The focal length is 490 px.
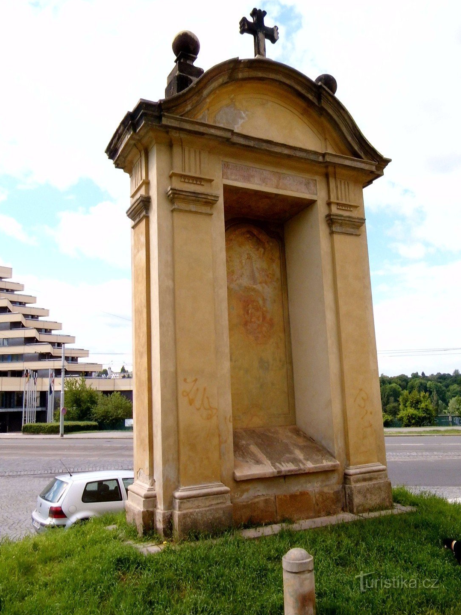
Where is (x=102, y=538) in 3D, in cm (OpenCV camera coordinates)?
(-155, 279, 580)

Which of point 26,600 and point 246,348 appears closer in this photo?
point 26,600

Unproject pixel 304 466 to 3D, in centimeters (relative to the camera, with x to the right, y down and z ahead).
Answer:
(105, 225, 682)

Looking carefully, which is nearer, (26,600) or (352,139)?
(26,600)

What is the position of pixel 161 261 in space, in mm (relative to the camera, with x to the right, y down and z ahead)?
(-896, -588, 6288)

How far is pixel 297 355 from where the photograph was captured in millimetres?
8192

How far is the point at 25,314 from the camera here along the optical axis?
218ft

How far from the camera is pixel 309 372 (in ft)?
25.8

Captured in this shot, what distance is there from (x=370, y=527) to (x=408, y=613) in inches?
74.4

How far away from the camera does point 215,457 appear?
6117 mm

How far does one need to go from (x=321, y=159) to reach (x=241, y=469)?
495 cm

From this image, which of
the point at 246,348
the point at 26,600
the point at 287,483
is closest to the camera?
the point at 26,600

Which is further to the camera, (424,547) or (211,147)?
(211,147)

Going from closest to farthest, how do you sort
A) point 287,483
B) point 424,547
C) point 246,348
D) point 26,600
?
point 26,600 < point 424,547 < point 287,483 < point 246,348

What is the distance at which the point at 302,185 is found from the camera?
25.8 feet

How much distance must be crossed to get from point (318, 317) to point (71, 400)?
4367cm

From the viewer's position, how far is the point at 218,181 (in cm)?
699

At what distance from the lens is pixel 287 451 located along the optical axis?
7.18m

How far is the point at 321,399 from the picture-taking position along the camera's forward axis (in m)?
7.53

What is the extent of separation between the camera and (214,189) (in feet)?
22.7

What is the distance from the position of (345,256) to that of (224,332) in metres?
2.59

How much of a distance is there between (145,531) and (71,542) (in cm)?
86

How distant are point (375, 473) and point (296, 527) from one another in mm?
1730
